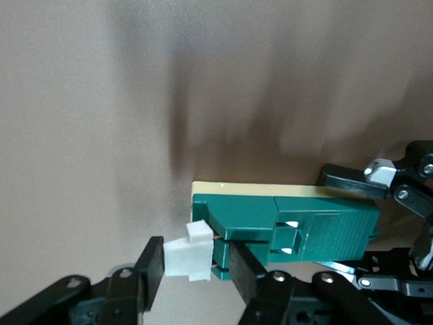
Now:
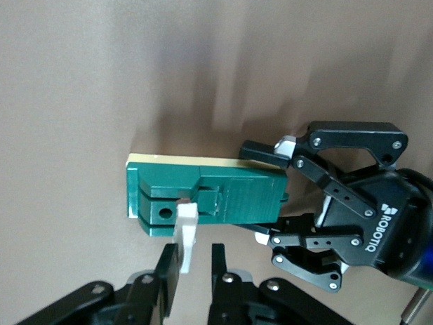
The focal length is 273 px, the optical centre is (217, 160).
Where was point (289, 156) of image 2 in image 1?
[387, 184]
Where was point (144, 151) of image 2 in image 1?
[209, 179]
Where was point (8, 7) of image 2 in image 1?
[67, 29]
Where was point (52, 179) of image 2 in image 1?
[108, 211]
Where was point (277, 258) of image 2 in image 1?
hidden
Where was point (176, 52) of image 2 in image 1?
[249, 67]
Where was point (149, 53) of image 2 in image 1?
[217, 69]
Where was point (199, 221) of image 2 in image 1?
[273, 259]
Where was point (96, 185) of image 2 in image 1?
[154, 217]
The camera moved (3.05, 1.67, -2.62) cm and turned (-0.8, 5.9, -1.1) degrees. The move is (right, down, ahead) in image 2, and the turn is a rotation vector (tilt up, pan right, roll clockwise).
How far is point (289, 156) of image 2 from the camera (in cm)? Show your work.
In image 1: (387, 184)
Lens distortion: small
With the camera's turn undone = (387, 184) rotated by (0.8, -5.9, 1.1) degrees = (350, 182)
Disparity in x = 350 − 289 = 61 px
Pixels from centre = 350 − 217 = 133 px
Depth = (focal length × move right − pixels from centre × move ahead) / disparity = (273 × 3.05 − 133 × (-2.62)) / 61 = (832.65 − (-348.46)) / 61 = 1181.11 / 61 = 19.4 cm
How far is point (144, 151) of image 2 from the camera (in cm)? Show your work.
In image 1: (209, 179)
Lens distortion: small
With the camera's turn undone = (209, 179) rotated by (0.8, -5.9, 1.1) degrees = (180, 175)
Disparity in x = 180 − 144 = 36 px
Pixels from centre = 180 − 217 = -37 px
Depth = (focal length × move right − pixels from centre × move ahead) / disparity = (273 × 3.05 − (-37) × (-2.62)) / 36 = (832.65 − 96.94) / 36 = 735.71 / 36 = 20.4 cm
